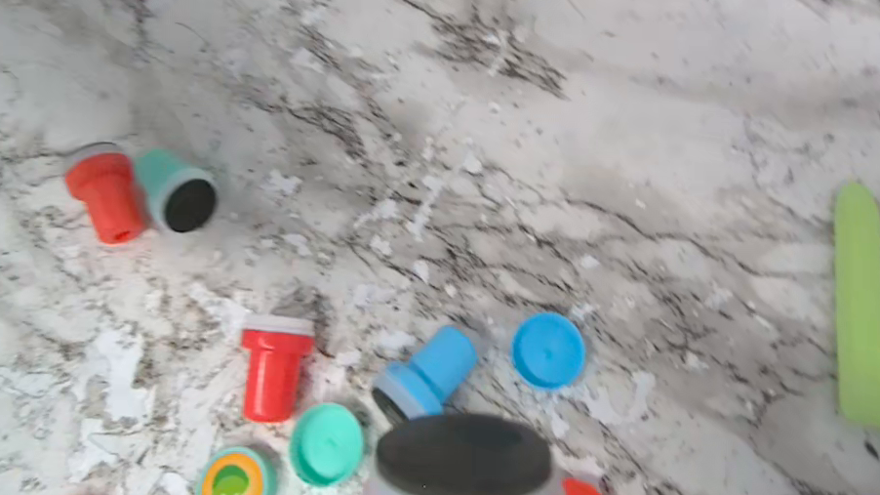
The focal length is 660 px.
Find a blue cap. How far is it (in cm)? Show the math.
Pixel: (547, 344)
Opposite edges: (522, 378), (574, 325)
Span in the image = √((574 − 522)² + (378 − 325)²) = 74 px
Real span ≈ 2.6 cm
Distance from the camera = focal length × real span / span in the image = 660 × 2.6 / 74 = 23.2 cm
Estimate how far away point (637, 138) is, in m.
0.27
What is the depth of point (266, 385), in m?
0.23
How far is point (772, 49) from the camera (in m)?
0.28
